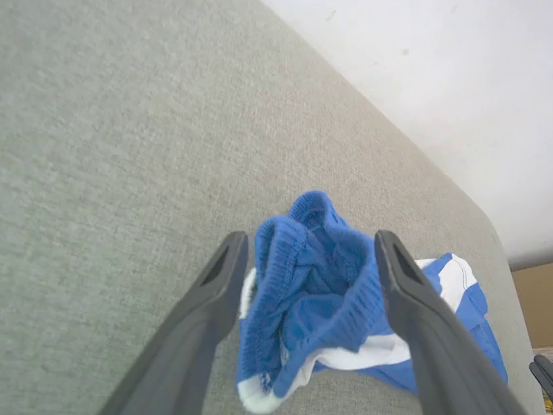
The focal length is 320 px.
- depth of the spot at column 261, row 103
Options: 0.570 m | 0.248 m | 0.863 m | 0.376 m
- 0.248 m
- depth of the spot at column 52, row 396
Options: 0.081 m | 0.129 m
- 0.129 m
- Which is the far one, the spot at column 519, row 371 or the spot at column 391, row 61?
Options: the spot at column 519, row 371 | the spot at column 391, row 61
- the spot at column 391, row 61
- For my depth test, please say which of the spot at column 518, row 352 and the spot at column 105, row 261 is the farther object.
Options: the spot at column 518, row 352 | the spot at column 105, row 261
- the spot at column 518, row 352
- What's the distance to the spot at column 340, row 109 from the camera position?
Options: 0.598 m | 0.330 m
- 0.330 m
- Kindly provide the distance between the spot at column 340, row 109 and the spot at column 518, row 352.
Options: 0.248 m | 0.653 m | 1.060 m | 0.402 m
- 0.402 m
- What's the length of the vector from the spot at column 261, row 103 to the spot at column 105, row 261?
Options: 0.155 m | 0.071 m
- 0.155 m
